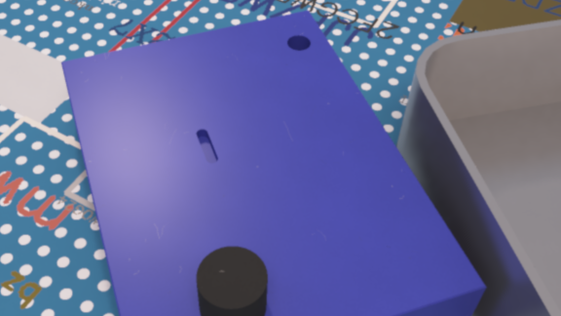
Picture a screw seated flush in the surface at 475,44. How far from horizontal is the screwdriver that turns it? ~0°
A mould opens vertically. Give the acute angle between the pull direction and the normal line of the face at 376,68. ~0°
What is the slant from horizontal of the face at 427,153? ~90°
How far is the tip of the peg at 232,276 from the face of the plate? ~1.8 cm
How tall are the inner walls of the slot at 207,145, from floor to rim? ~0.4 cm
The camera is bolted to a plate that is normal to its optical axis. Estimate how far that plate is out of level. ~41°
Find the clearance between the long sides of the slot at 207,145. ~0.5 cm
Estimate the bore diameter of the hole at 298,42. ~1.1 cm
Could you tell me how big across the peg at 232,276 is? ~2.2 cm
